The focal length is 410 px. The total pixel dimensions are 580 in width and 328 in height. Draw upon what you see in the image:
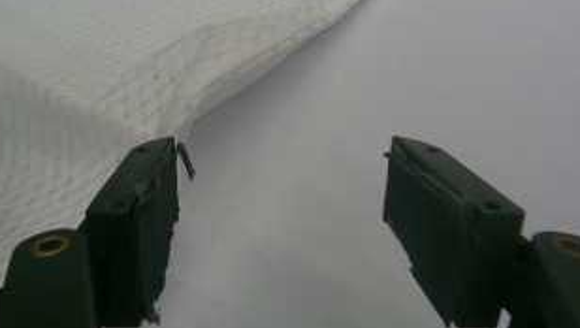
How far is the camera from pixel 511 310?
0.243 ft

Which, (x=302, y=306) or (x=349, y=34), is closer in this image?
(x=302, y=306)

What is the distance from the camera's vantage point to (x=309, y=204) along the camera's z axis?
0.559 ft

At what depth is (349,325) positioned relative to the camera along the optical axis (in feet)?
0.490

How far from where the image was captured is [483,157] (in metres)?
0.189

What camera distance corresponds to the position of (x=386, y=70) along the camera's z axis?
210 millimetres

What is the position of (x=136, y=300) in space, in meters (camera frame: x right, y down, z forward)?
(-0.028, 0.025, 0.072)

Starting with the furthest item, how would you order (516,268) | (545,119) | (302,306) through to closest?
(545,119), (302,306), (516,268)

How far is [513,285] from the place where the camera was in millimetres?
73

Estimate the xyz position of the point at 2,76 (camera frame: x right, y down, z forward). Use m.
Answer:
(-0.134, -0.041, 0.176)

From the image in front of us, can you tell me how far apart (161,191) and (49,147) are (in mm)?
113

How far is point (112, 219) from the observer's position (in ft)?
0.221

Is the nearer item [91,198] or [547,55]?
[91,198]

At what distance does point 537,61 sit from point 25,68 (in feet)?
0.845

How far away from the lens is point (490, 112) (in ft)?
0.661

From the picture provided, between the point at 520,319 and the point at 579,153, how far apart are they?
155 millimetres

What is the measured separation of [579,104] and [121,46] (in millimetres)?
226

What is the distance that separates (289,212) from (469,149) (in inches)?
3.42

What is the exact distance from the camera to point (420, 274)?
89 mm

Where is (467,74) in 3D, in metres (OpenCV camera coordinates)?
(0.088, -0.045, 0.213)

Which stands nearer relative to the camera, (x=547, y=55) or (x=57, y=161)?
(x=57, y=161)

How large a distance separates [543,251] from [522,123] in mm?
150

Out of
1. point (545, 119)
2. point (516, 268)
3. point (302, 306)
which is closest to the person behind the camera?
point (516, 268)
